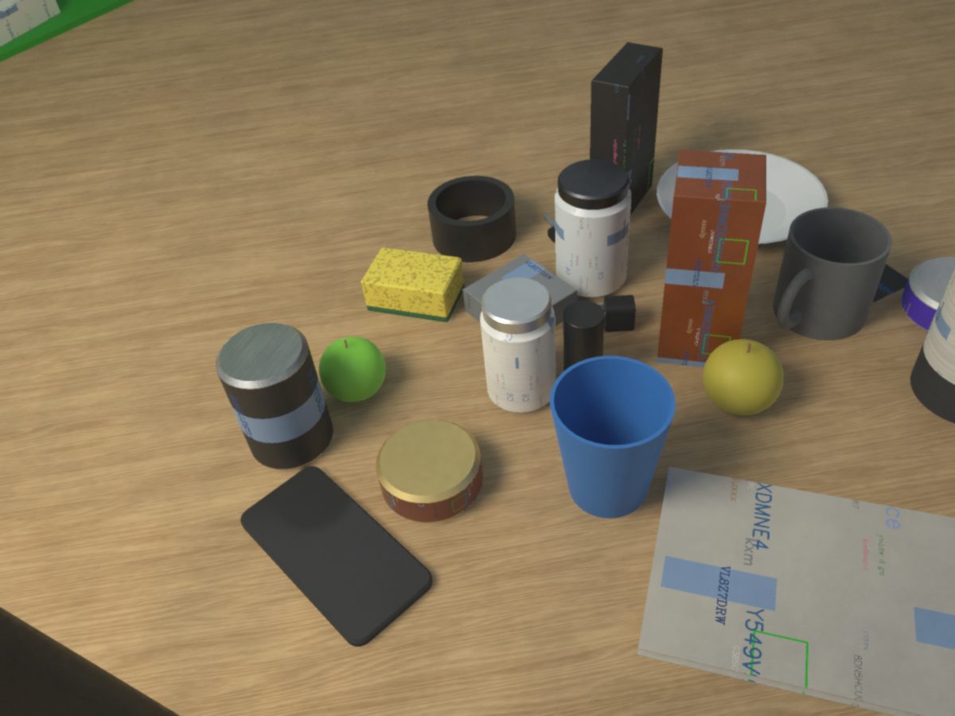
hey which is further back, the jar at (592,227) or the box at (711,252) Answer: The jar.
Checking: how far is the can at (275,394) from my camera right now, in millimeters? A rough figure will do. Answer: 655mm.
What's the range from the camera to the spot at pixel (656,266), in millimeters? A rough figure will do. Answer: 874mm.
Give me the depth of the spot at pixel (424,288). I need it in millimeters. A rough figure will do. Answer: 817mm.
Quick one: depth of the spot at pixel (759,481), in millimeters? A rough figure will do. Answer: 676mm.
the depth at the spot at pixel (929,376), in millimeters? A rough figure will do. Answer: 701mm.
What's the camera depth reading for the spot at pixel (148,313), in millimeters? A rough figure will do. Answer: 886mm.
